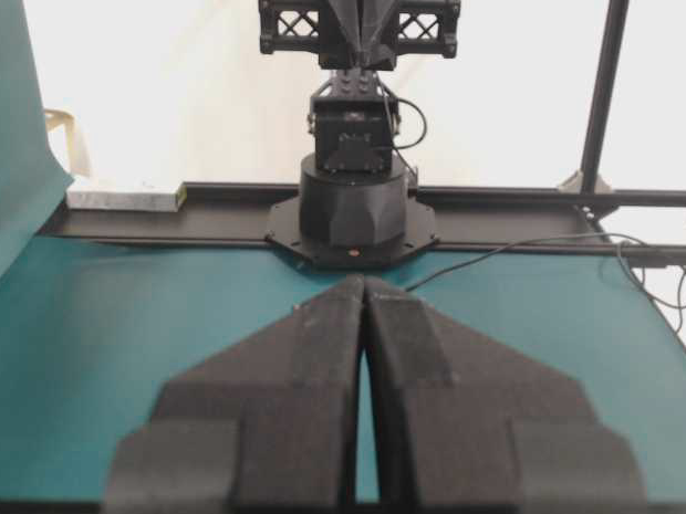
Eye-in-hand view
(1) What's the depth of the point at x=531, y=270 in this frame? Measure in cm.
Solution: About 73.2 centimeters
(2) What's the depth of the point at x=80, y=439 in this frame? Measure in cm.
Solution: About 51.9 centimeters
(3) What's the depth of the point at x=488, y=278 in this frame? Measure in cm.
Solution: About 71.8 centimeters
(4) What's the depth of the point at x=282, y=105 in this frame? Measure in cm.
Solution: About 121.8 centimeters
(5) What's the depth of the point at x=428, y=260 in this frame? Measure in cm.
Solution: About 74.9 centimeters
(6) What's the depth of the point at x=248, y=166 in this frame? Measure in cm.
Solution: About 127.2 centimeters
